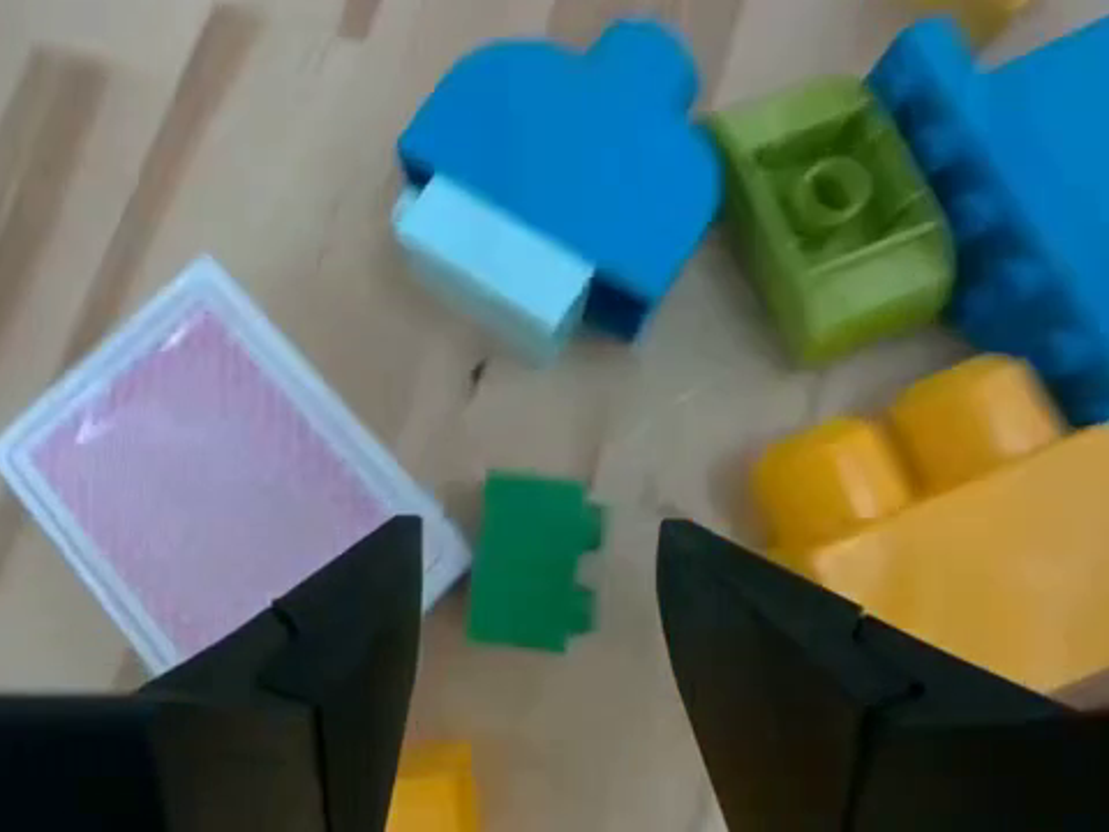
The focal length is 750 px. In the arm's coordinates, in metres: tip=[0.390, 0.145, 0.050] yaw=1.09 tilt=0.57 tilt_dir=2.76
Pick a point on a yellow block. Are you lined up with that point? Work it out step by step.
Yellow block: at (1033, 567)
Where the gripper would land: (539, 552)
Error right in the image ~ 0.088 m
Error up in the image ~ -0.003 m
Image right, in the arm's axes = (cos(yaw), sin(yaw)) = (cos(1.09), sin(1.09)) = (0.462, 0.887)
Image up, in the arm's axes = (-sin(yaw), cos(yaw)) = (-0.887, 0.462)
Move = error right * image right + error up * image up = 0.088 * (0.462, 0.887) + (-0.003) * (-0.887, 0.462) = (0.043, 0.077) m
Goal = tip + move = (0.390, 0.145) + (0.043, 0.077) = (0.433, 0.222) m
Distance to move = sqrt(0.043**2 + 0.077**2) = 0.088 m
Lined up (within 0.02 m)? 0.088 >= 0.02, so no
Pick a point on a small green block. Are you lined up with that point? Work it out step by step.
Small green block: at (844, 241)
Where the gripper would land: (539, 552)
Error right in the image ~ 0.067 m
Error up in the image ~ 0.066 m
Image right, in the arm's axes = (cos(yaw), sin(yaw)) = (cos(1.09), sin(1.09)) = (0.462, 0.887)
Image up, in the arm's axes = (-sin(yaw), cos(yaw)) = (-0.887, 0.462)
Move = error right * image right + error up * image up = 0.067 * (0.462, 0.887) + 0.066 * (-0.887, 0.462) = (-0.028, 0.090) m
Goal = tip + move = (0.390, 0.145) + (-0.028, 0.090) = (0.362, 0.235) m
Distance to move = sqrt((-0.028)**2 + 0.090**2) = 0.094 m
Lined up (within 0.02 m)? 0.094 >= 0.02, so no
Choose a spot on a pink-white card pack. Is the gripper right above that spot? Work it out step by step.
Pink-white card pack: at (197, 470)
Where the gripper would land: (539, 552)
Error right in the image ~ -0.071 m
Error up in the image ~ 0.017 m
Image right, in the arm's axes = (cos(yaw), sin(yaw)) = (cos(1.09), sin(1.09)) = (0.462, 0.887)
Image up, in the arm's axes = (-sin(yaw), cos(yaw)) = (-0.887, 0.462)
Move = error right * image right + error up * image up = -0.071 * (0.462, 0.887) + 0.017 * (-0.887, 0.462) = (-0.048, -0.055) m
Goal = tip + move = (0.390, 0.145) + (-0.048, -0.055) = (0.342, 0.090) m
Distance to move = sqrt((-0.048)**2 + (-0.055)**2) = 0.073 m
Lined up (within 0.02 m)? 0.073 >= 0.02, so no
